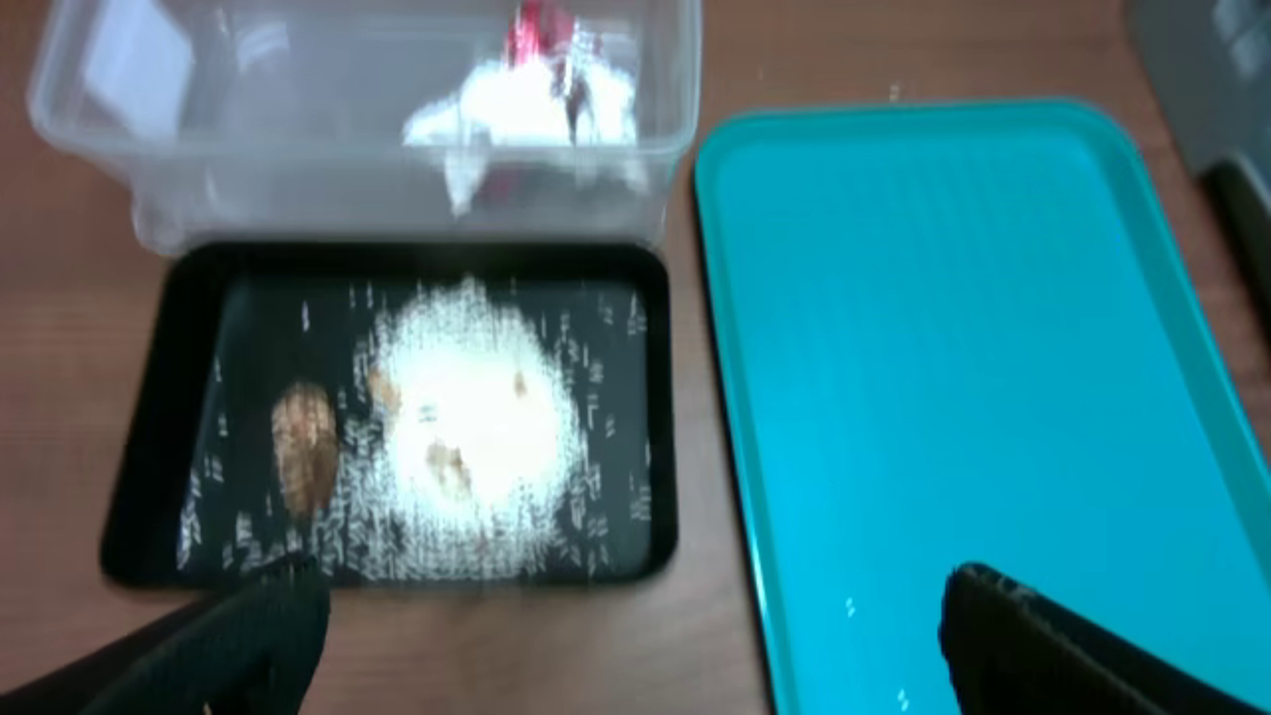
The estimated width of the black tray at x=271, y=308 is 18.4cm.
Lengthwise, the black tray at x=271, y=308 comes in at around 27.1cm.
